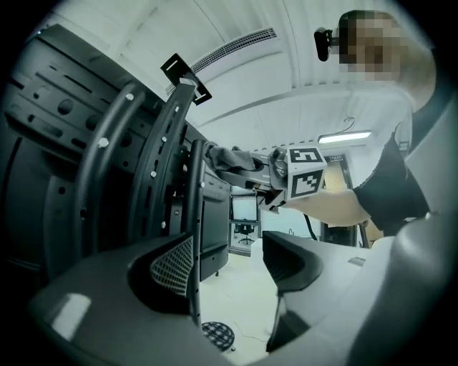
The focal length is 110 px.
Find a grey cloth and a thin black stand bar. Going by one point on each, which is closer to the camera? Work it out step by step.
Grey cloth: at (218, 158), depth ≈ 17.3 cm
Thin black stand bar: at (193, 199), depth ≈ 25.1 cm
Depths: 17.3 < 25.1
Answer: grey cloth
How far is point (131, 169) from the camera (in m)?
0.161
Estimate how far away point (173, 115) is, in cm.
24.9
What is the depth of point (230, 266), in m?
2.176
